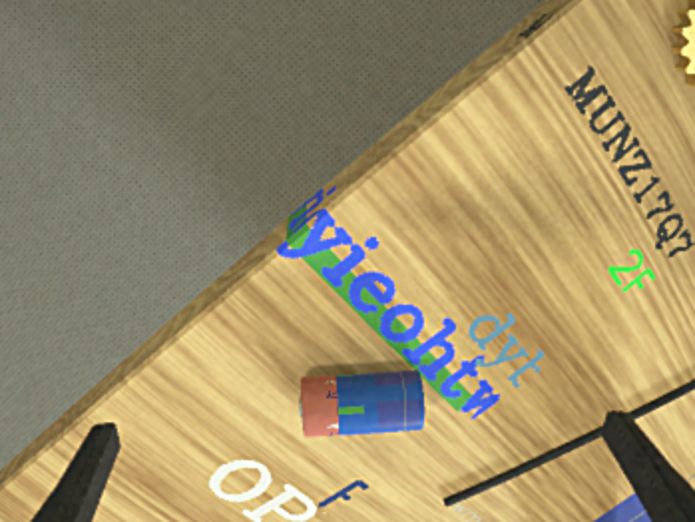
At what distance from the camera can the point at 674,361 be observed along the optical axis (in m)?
0.27

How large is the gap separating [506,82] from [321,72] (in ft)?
2.20

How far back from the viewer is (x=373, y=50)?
2.735 feet

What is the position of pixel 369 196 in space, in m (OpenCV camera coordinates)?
(0.008, -0.024, 0.227)

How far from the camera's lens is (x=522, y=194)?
0.758 ft

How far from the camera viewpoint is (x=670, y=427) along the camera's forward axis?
0.961 feet

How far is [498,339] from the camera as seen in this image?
258mm

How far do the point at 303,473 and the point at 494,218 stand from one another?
15.3cm

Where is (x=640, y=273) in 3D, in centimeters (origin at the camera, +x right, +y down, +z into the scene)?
(13.2, 0.7, 25.0)

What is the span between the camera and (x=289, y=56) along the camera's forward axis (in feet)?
2.72

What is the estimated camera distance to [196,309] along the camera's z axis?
10.01 inches

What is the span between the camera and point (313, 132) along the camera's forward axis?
878 mm
